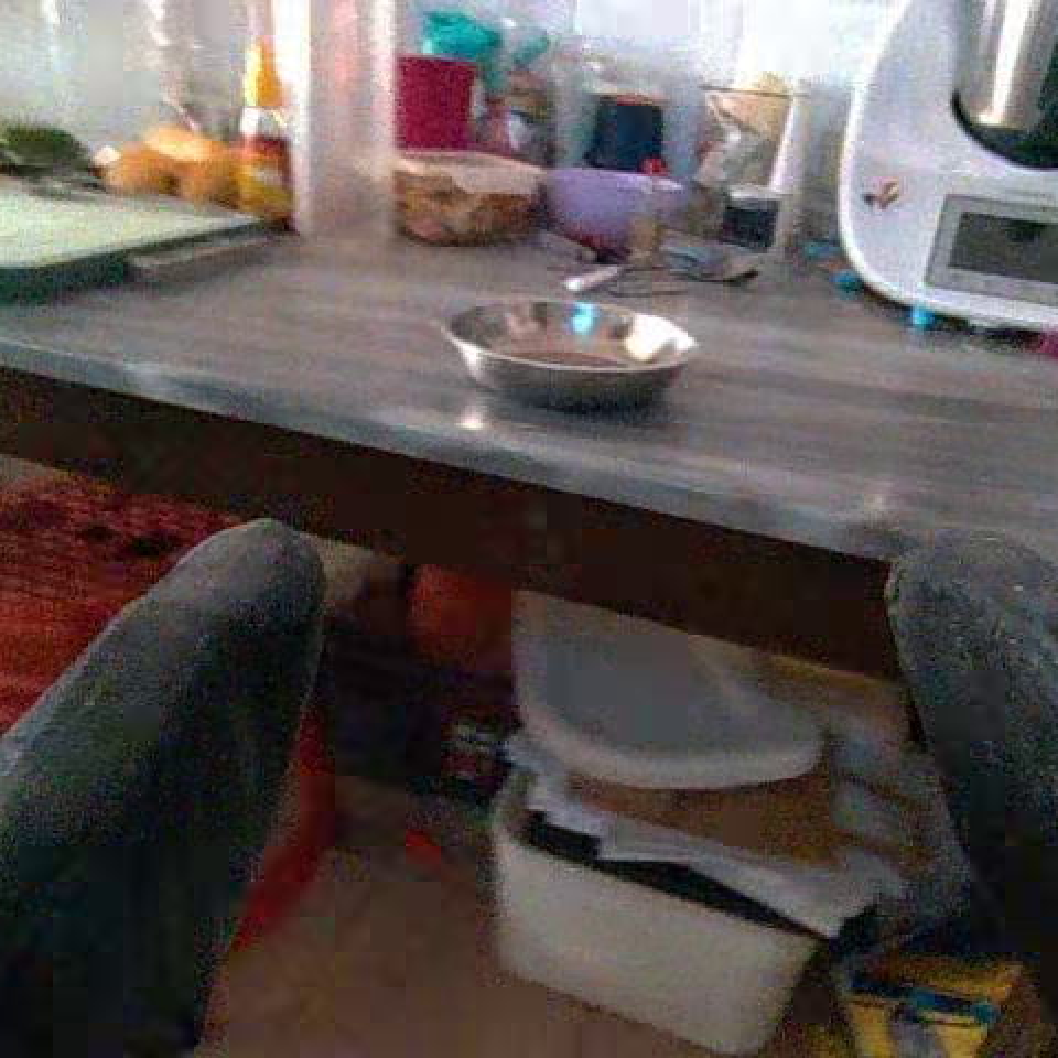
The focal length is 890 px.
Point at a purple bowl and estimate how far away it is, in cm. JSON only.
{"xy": [594, 203], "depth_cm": 81.1}
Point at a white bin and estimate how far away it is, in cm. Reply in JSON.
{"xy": [574, 948], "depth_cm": 85.8}
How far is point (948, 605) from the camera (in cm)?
8.6
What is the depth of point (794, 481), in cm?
38.8
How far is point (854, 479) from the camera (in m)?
0.39
